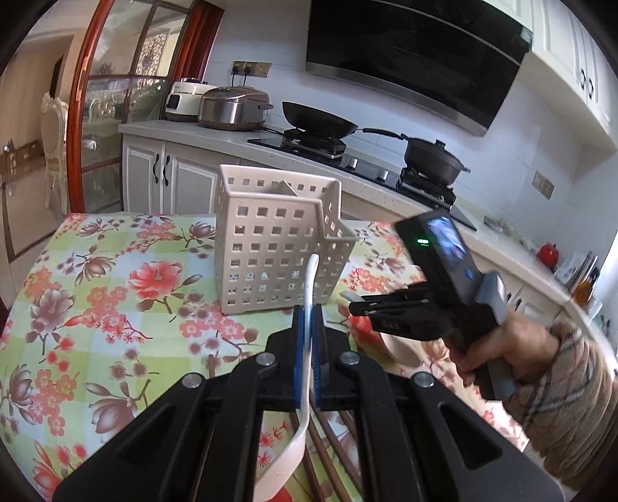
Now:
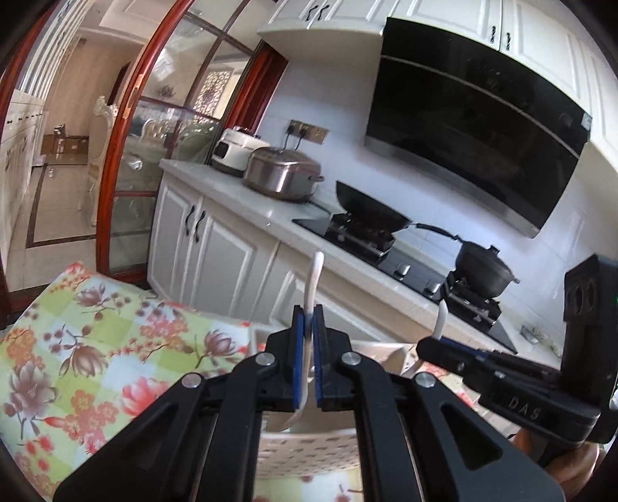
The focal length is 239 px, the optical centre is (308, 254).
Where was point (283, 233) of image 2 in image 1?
[242, 151]
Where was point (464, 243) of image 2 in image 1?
[409, 140]
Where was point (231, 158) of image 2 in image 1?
[184, 106]
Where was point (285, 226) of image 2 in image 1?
[242, 145]
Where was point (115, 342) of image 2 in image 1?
[118, 248]
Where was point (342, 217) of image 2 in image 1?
[293, 131]
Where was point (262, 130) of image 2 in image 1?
[208, 76]
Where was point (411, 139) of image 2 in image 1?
[350, 58]
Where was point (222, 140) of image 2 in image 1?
[172, 93]
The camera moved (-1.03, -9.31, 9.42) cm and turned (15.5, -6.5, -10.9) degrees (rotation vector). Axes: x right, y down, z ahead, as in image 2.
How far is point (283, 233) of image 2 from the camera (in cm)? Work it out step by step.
In image 1: (242, 151)
Lens distortion: too large to triangulate
Estimated depth ≈ 64.2 cm
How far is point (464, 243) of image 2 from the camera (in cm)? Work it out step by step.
In image 1: (409, 140)
Lens distortion: too large to triangulate
Estimated depth ≈ 68.5 cm
